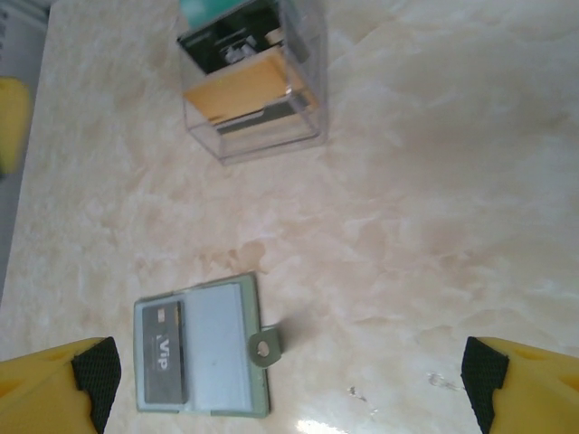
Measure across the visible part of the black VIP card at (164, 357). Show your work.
Real size ≈ 8.5 cm
Opposite edges: (162, 304), (166, 403)
Size in pixels = √((166 − 162)² + (403 − 304)²) = 99 px
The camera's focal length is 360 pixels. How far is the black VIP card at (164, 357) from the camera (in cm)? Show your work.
Depth = focal length × real size ÷ size in pixels = 360 × 8.5 ÷ 99 = 30.9 cm
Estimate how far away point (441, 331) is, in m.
0.202
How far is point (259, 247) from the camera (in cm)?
28.6
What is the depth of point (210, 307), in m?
0.295
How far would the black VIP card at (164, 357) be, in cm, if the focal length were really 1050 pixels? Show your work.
Depth = focal length × real size ÷ size in pixels = 1050 × 8.5 ÷ 99 = 90.2 cm
